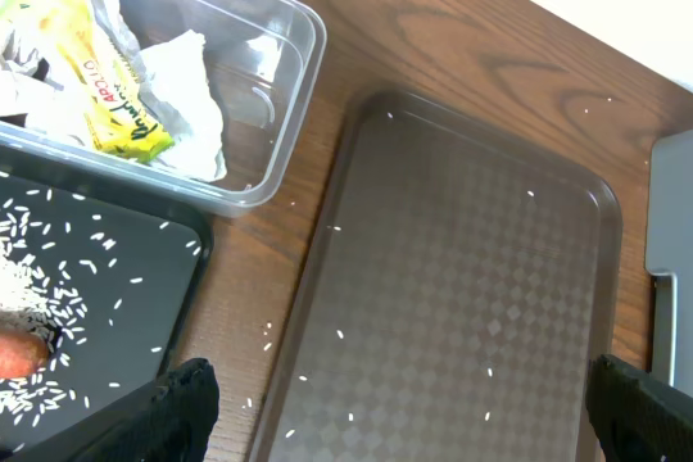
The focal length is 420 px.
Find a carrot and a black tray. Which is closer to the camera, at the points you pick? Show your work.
Carrot: at (14, 348), depth ≈ 23.2 cm
Black tray: at (114, 358), depth ≈ 26.6 cm
Depths: 23.2 < 26.6
Closer: carrot
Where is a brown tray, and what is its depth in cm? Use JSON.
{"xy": [453, 313], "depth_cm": 35.7}
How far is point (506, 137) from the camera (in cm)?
40.6
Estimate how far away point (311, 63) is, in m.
0.253
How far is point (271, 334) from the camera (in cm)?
30.6
